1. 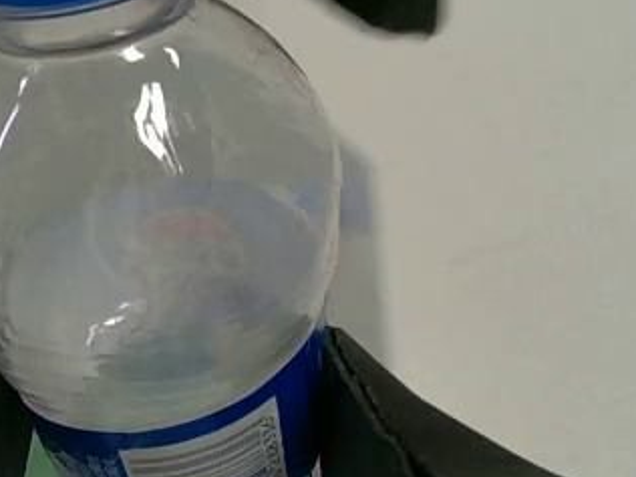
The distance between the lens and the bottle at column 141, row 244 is 0.091 m.
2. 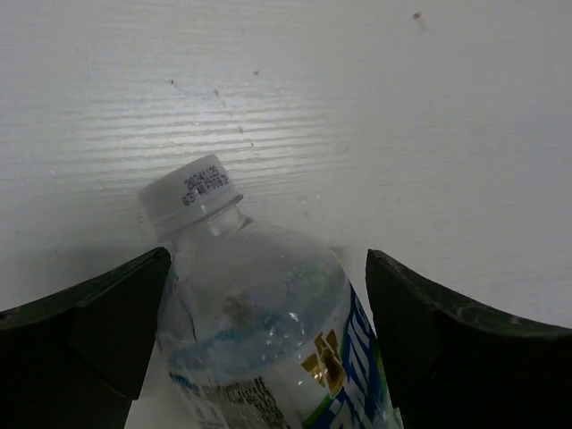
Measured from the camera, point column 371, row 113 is 0.171 m away.
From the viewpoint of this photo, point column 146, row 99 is 0.144 m away.
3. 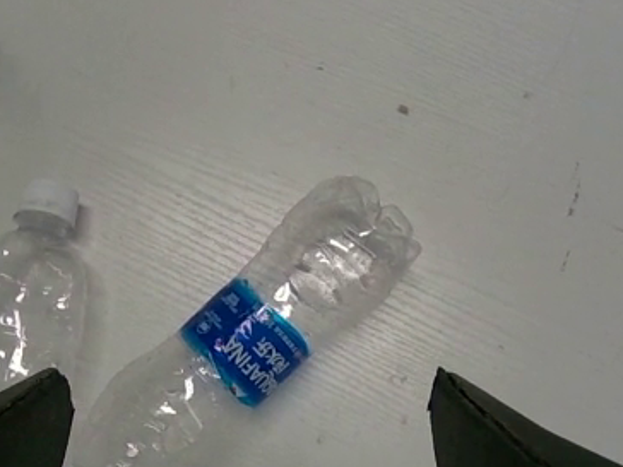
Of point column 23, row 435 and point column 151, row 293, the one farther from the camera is point column 151, row 293.
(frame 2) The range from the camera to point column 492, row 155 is 0.192 m.
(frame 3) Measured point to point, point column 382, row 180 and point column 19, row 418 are 0.303 m apart.
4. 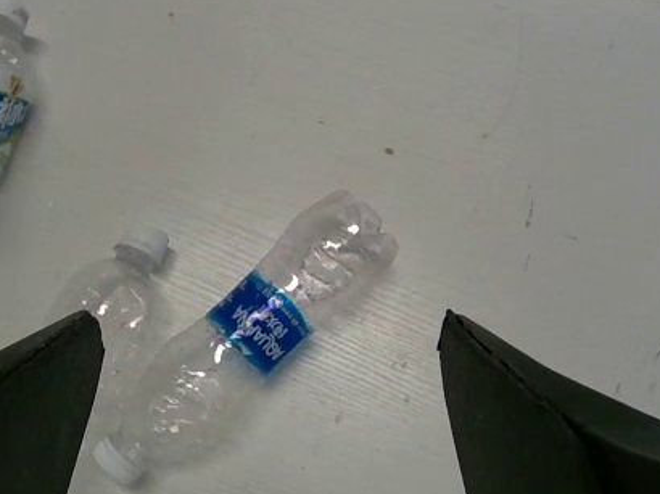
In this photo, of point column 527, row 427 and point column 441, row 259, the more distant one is point column 441, row 259.
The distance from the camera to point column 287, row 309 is 0.377 m.
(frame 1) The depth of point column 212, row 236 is 0.094 m.
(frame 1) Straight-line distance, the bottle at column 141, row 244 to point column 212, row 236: 0.009 m.
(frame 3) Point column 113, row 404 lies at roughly 0.343 m from the camera.
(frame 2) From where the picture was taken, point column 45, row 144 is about 0.137 m away.
